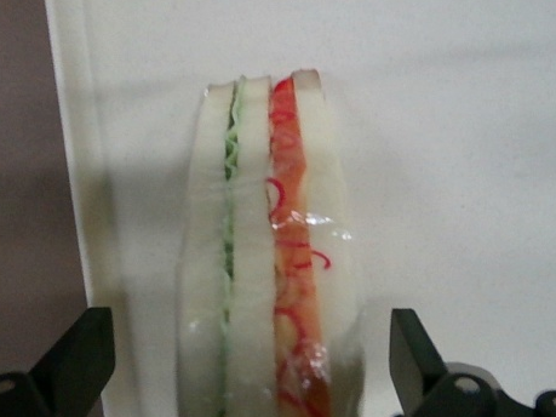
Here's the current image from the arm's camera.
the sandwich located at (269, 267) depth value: 13.4 centimeters
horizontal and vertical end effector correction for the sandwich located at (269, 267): right by 0.6 centimeters, then up by 2.8 centimeters
